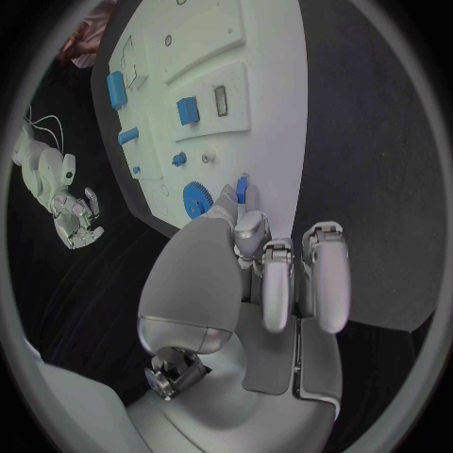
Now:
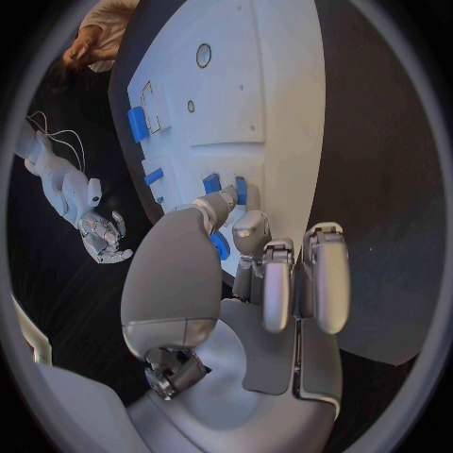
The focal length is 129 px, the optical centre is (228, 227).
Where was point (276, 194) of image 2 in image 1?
[264, 98]
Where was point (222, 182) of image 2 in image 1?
[199, 106]
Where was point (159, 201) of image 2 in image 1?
[136, 172]
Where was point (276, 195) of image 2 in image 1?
[265, 98]
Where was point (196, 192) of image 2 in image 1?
[172, 136]
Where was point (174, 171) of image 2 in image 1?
[149, 126]
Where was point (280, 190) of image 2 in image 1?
[269, 90]
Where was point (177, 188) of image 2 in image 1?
[153, 146]
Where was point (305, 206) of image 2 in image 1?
[301, 102]
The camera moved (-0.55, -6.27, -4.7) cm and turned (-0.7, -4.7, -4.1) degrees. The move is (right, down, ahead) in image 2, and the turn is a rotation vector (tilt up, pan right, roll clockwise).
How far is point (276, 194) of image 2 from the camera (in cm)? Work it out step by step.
Match in image 1: (264, 98)
Lens distortion: too large to triangulate
Depth by eye ≈ 13.3 cm
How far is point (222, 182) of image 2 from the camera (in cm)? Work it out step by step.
Match in image 1: (199, 106)
Lens distortion: too large to triangulate
Depth by eye ≈ 16.1 cm
